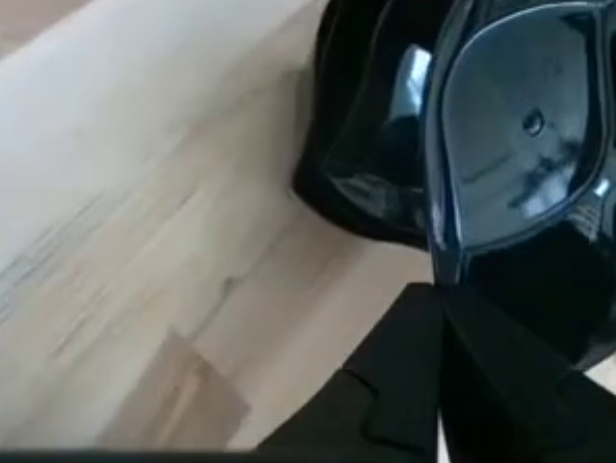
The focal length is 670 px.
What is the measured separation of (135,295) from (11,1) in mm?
91

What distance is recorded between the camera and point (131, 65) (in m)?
0.216

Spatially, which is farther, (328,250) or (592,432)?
(328,250)

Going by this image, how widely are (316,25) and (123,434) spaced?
16.2cm

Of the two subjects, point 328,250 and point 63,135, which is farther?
point 328,250

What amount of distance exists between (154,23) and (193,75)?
0.020m

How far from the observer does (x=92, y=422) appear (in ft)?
0.643

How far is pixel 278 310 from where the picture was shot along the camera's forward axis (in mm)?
236

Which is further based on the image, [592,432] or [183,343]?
[183,343]

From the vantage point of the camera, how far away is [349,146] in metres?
0.216

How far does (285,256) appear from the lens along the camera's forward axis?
0.787 feet

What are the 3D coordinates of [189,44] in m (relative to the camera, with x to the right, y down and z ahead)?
(-0.039, -0.063, 0.228)

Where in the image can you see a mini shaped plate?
[581, 92]

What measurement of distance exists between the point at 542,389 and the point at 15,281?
15.8cm

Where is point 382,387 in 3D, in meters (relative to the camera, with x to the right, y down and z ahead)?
(0.008, 0.016, 0.070)

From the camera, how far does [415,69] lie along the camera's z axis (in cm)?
22.1

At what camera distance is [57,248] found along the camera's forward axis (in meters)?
0.196

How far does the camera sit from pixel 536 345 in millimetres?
80
